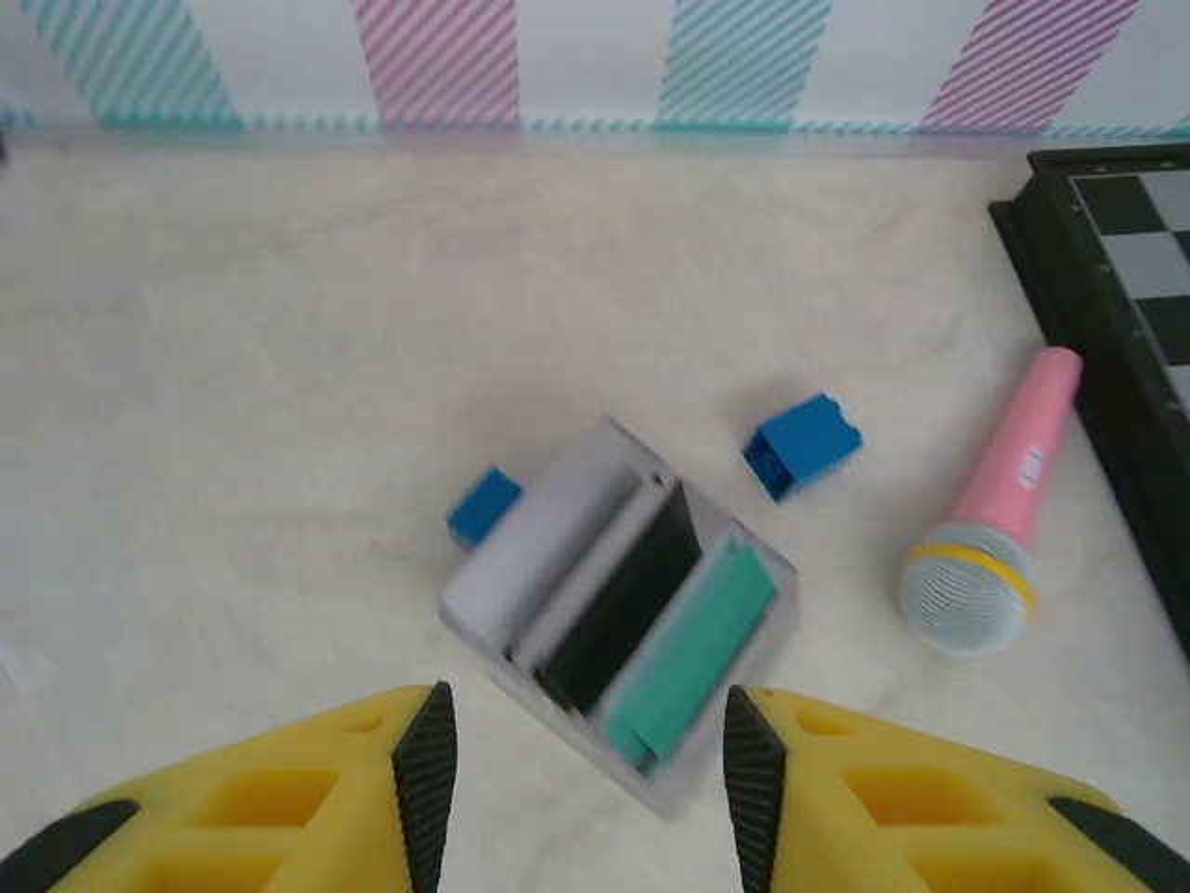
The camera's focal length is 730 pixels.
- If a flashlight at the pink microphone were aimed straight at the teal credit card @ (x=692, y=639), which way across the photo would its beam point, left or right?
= left
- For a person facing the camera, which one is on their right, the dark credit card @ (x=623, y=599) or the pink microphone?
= the dark credit card
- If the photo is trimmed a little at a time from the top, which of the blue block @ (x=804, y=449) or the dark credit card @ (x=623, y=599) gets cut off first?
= the blue block
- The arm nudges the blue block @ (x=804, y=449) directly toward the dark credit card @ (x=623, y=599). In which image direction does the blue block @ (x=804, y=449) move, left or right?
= left
